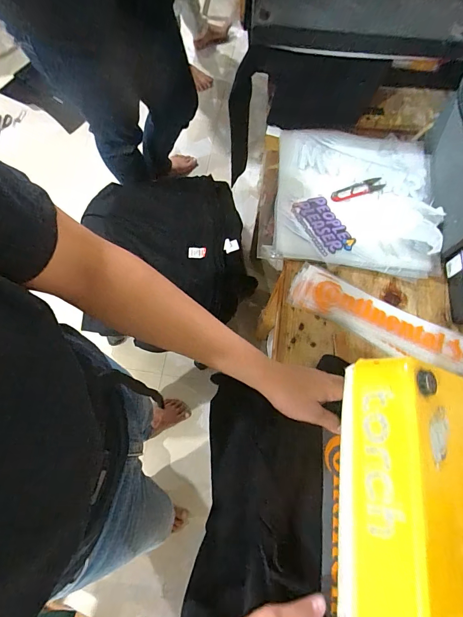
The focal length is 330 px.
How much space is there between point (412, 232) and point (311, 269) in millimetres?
194

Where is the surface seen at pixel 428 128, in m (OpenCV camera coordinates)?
(0.426, -0.389, 0.722)

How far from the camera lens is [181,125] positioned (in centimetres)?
121.7

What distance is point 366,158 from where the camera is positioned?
0.697m

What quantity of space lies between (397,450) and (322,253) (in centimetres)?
49.3

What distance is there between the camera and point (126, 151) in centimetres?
110.0

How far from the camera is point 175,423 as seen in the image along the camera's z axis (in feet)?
4.109

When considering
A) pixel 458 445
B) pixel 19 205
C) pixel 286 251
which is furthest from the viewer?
pixel 286 251

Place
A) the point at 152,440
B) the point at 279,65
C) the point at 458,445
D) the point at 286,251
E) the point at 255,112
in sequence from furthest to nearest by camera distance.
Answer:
the point at 255,112
the point at 152,440
the point at 279,65
the point at 286,251
the point at 458,445

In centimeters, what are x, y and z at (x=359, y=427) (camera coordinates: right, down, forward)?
(7.0, 6.5, 18.3)

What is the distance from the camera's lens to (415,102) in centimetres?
75.3

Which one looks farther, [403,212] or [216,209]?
[216,209]

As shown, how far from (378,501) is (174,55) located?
1133 mm

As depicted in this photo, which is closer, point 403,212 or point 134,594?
point 403,212

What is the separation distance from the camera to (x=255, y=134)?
154.1cm

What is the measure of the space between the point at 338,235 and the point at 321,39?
0.356 metres

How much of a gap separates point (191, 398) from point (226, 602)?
3.094 ft

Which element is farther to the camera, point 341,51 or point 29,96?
point 29,96

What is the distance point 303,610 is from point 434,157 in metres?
0.781

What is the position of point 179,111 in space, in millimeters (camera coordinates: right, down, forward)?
(-176, -666, 1126)

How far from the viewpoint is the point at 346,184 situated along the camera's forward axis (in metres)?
0.671

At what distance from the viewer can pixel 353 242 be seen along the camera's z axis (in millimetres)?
632

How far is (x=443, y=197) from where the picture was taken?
639 millimetres
